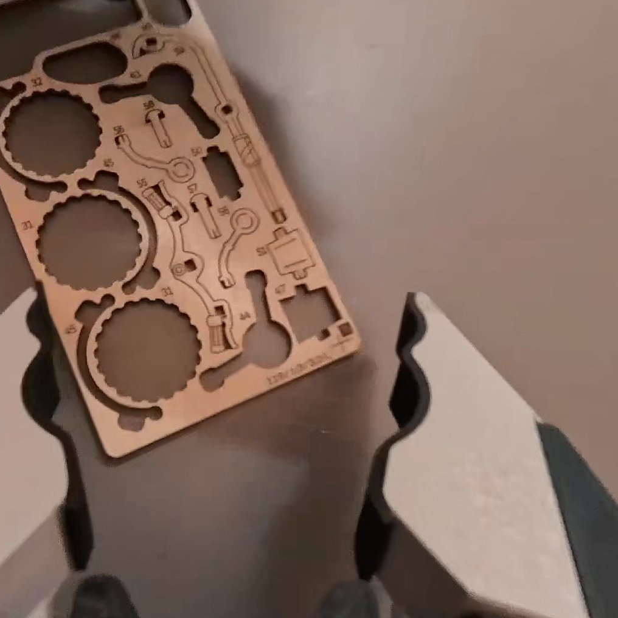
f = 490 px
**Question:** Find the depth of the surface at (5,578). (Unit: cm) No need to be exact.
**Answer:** Approximately 6 centimetres.

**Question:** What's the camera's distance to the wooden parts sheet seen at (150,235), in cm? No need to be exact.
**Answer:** Approximately 16 centimetres.

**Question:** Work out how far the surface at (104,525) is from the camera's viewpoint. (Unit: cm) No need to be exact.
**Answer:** Approximately 14 centimetres.

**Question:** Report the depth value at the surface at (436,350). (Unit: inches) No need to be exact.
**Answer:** Approximately 4 inches.

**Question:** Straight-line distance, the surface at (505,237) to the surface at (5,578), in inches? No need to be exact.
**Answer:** Approximately 7 inches.

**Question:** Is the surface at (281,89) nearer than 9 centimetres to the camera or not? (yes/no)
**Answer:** No.

